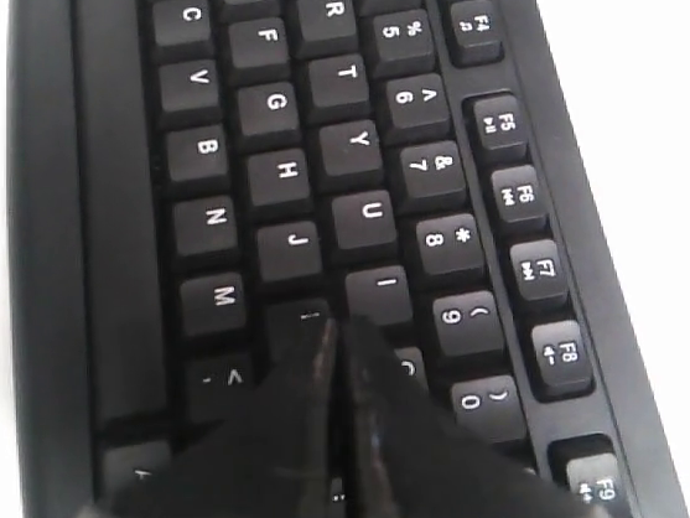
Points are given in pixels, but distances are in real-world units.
The distance of pixel column 517, row 62 from pixel column 13, row 221 is about 0.136 metres.
By my estimate, pixel column 411, row 182 is 0.149 metres from the camera.
Measured in 3D, the distance from pixel column 411, row 182 to pixel column 430, row 215 is 0.009 metres.
Pixel column 13, row 221 is at a depth of 0.154 metres.
From the lens, pixel column 517, row 62 is about 0.159 metres away.
